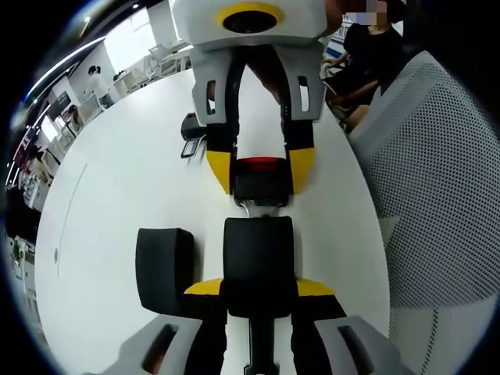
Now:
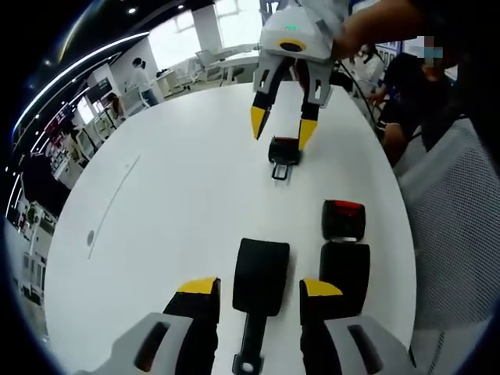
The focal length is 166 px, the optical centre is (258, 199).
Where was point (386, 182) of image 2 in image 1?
[330, 138]
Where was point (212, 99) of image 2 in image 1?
[152, 91]
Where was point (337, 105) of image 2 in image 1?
hidden
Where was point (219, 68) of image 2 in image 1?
[173, 61]
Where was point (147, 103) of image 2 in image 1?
[105, 108]
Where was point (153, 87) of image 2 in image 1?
[110, 91]
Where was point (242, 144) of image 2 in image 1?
[165, 129]
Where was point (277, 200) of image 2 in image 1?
[189, 178]
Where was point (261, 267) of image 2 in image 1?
[156, 257]
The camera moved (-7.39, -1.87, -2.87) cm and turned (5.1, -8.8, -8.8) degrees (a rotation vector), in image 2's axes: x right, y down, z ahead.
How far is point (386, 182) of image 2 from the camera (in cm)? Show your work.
In image 1: (330, 138)
Lens distortion: too large to triangulate
Depth ≈ 21.4 cm
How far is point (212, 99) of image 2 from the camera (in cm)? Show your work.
In image 1: (152, 91)
Lens distortion: too large to triangulate
Depth ≈ 49.4 cm
